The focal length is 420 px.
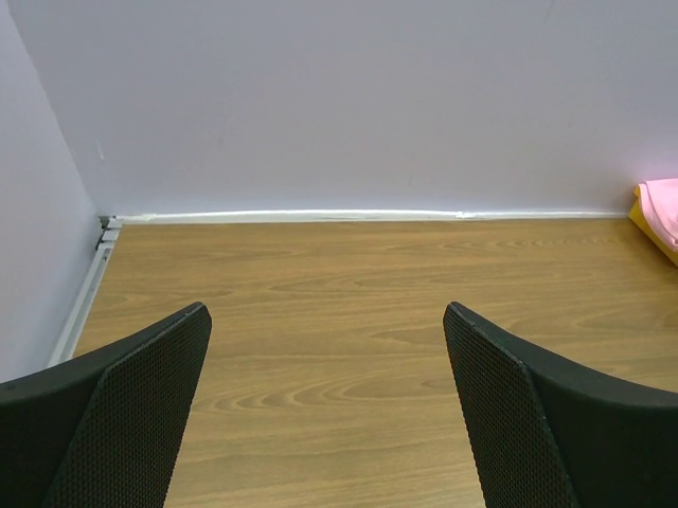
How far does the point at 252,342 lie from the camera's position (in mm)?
515

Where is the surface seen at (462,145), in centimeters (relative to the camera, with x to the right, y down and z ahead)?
(19.3, -18.2, 66.2)

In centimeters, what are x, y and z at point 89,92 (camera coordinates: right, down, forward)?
(-33.5, -22.1, 54.4)

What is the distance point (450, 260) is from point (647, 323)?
0.961 ft

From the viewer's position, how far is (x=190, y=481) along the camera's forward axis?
39.7cm

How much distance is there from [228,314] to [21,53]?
400mm

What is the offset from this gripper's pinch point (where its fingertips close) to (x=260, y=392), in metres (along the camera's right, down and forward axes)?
(-0.086, 0.132, 0.320)

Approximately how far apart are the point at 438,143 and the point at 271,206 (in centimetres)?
29.0

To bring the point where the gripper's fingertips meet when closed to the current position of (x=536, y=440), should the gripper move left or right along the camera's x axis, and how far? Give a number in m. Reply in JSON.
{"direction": "right", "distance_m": 0.044}

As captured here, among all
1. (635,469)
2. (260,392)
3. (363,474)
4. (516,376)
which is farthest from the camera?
(260,392)

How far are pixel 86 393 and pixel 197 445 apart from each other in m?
0.392

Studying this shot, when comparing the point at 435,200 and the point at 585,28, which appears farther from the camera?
the point at 435,200

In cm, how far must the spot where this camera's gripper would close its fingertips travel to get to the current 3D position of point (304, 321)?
40.3

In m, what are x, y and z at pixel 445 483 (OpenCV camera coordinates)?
(0.105, 0.226, 0.415)

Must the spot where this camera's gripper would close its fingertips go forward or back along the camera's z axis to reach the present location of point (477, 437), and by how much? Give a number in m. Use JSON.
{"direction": "back", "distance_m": 0.034}

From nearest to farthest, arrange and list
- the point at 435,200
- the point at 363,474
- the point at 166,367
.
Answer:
1. the point at 166,367
2. the point at 363,474
3. the point at 435,200

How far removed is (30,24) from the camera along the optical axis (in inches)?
19.10

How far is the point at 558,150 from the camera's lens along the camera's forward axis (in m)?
0.689

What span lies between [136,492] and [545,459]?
0.091m

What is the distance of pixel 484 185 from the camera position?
2.368ft

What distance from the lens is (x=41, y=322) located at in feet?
1.653

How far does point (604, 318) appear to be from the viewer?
23.41 inches

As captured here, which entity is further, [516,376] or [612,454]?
[516,376]

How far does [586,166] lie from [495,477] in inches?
29.94

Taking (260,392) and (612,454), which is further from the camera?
(260,392)

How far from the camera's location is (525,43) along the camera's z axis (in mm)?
564

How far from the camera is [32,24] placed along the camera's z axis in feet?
1.592
